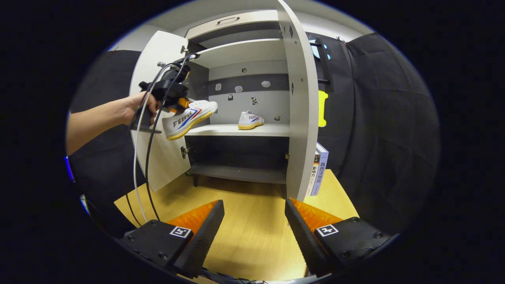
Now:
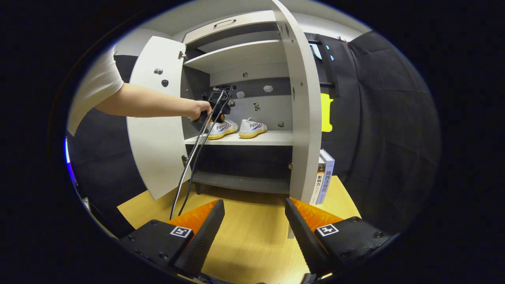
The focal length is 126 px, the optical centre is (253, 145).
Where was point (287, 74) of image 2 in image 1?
[286, 71]
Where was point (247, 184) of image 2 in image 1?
[245, 174]
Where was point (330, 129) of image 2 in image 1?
[324, 124]
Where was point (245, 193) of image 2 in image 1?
[242, 184]
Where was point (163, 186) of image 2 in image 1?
[162, 178]
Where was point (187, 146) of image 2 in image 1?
[186, 137]
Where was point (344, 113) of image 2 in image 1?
[338, 109]
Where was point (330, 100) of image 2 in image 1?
[325, 97]
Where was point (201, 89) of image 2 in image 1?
[200, 83]
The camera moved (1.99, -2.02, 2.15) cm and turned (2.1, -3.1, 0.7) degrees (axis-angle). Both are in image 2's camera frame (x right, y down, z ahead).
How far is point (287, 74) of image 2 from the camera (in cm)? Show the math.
Same point in image 1: (286, 71)
Lens distortion: too large to triangulate
Depth by eye ~ 55.2 cm
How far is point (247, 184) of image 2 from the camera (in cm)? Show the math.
Same point in image 1: (245, 174)
Lens distortion: too large to triangulate
Depth by eye ~ 48.9 cm
